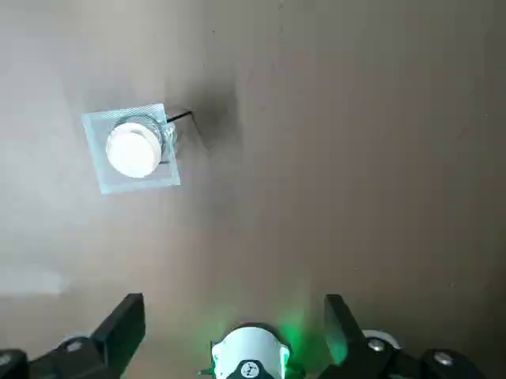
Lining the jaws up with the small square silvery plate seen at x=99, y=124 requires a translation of 0.225 m left and 0.119 m up.
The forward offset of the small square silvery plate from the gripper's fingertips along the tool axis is 0.316 m.
